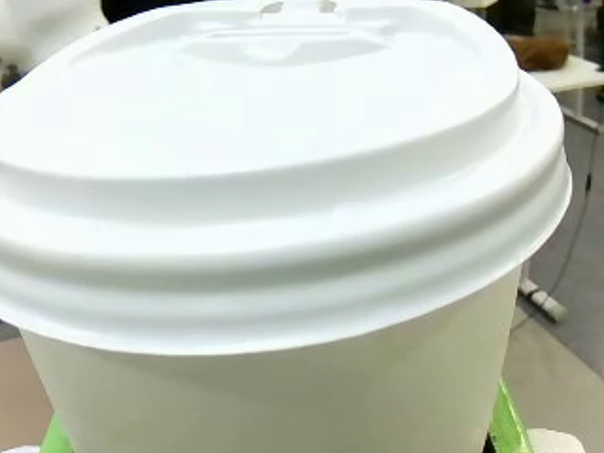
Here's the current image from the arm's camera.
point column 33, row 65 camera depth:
0.5 meters
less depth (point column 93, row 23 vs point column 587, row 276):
point column 93, row 23
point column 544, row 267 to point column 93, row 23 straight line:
2.5 meters
